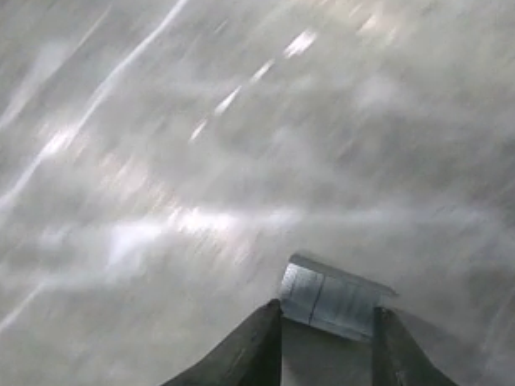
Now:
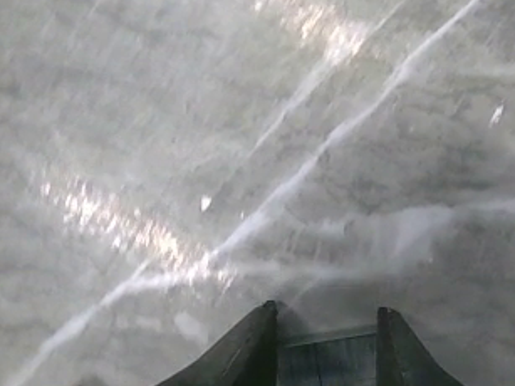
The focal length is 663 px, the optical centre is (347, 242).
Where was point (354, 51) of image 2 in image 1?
[59, 69]
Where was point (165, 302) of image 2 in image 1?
out of view
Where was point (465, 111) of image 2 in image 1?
[167, 129]
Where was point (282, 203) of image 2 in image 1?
[4, 214]
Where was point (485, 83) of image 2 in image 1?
[184, 101]
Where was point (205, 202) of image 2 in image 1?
out of view
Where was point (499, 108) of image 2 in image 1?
[199, 126]
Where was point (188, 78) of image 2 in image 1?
out of view
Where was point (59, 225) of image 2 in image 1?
out of view
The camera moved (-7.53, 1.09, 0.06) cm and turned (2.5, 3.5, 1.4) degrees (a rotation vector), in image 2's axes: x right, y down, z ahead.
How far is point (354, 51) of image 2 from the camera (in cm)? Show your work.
Same point in image 1: (59, 69)
Lens distortion: small
Corrected for the turn = (59, 69) rotated by (-2.5, -3.5, -1.4) degrees = (9, 103)
Disparity in x = 9 − 354 = -345 px
Pixels from centre = 9 − 347 = -338 px
Depth = (focal length × move right − pixels from centre × move ahead) ÷ disparity = (663 × (-7.53) − (-338) × 0.06) ÷ (-345) = (-4992.39 − (-20.28)) ÷ (-345) = -4972.11 ÷ (-345) = 14.4 cm
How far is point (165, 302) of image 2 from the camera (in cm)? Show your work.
Same point in image 1: out of view, so can't triangulate
Estimated depth ≈ 15.2 cm
